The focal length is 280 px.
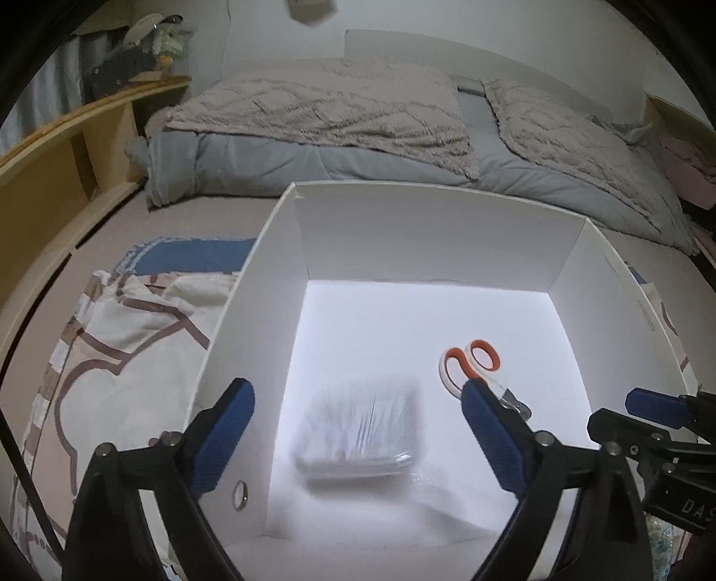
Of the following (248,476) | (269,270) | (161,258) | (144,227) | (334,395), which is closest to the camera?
(248,476)

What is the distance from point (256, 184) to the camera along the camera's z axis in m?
0.473

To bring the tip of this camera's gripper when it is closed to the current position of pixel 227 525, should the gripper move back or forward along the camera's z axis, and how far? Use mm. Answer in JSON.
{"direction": "back", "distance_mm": 33}

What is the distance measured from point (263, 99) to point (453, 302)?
0.538 m

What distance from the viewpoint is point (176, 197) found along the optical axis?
1.536 ft

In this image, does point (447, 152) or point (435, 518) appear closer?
point (435, 518)

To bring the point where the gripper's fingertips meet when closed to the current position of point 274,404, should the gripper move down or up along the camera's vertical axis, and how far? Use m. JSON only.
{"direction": "down", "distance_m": 0.040}

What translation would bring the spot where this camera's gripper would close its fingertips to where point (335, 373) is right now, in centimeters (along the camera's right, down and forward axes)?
(-1.6, 2.2, 9.8)

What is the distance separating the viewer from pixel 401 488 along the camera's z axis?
6.46 inches

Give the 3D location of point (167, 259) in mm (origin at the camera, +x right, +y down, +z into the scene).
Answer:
(-270, -67, 324)

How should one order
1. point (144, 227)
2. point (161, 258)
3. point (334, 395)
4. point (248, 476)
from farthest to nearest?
point (144, 227) → point (161, 258) → point (334, 395) → point (248, 476)

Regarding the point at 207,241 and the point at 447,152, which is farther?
the point at 447,152

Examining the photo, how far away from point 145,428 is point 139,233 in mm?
404

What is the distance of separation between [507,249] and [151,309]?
1.284ft

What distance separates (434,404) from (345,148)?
48.0 centimetres

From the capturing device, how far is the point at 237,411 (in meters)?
0.092

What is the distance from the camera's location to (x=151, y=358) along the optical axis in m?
0.228

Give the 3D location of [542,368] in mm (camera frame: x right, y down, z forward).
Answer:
(186, 61, 223)

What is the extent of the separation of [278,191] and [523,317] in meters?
0.466

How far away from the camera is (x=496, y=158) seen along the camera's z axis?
1.605 feet

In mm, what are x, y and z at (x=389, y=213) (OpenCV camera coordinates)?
(30, -82, 231)

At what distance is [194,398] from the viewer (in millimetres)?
96

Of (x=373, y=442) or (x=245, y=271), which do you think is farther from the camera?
(x=373, y=442)

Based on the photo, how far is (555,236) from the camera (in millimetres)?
227

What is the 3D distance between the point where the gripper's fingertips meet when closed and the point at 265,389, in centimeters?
8.0

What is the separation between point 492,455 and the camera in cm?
7.7

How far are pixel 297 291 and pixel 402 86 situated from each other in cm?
59.7
